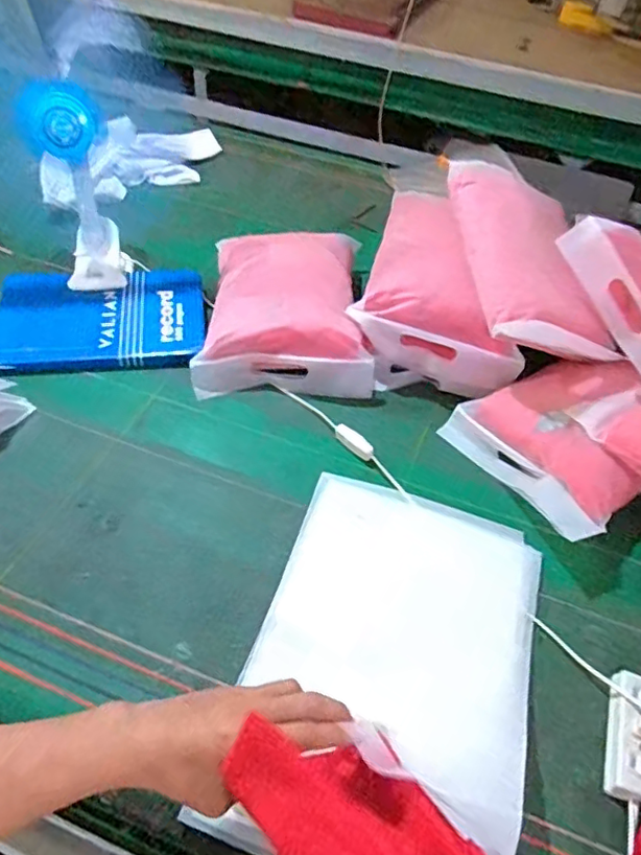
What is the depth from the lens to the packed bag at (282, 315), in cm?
88.0
